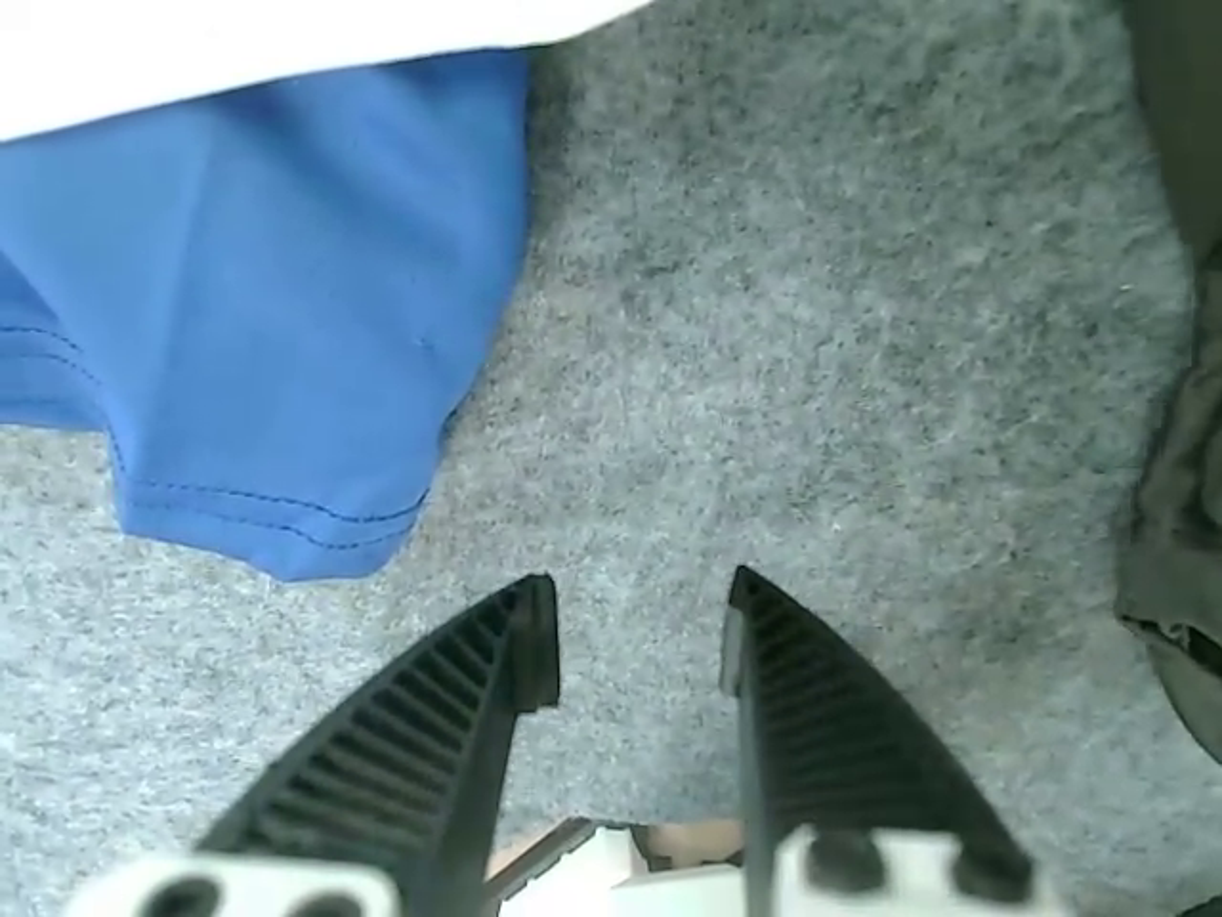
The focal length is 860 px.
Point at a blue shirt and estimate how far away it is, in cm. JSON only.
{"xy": [251, 287], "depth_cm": 12.4}
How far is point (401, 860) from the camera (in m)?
0.078
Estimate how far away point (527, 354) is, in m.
0.174
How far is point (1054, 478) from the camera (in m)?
0.195
